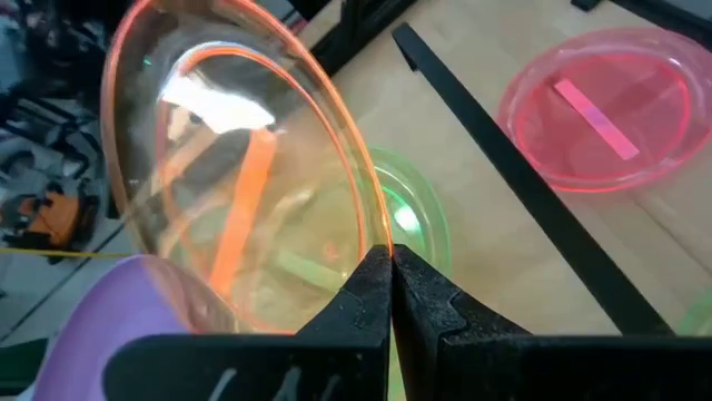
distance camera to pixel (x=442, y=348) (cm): 6.0
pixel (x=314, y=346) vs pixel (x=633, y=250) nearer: pixel (x=314, y=346)
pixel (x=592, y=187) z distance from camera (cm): 28.9
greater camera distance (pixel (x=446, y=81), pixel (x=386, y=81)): pixel (x=386, y=81)
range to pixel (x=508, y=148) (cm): 14.3
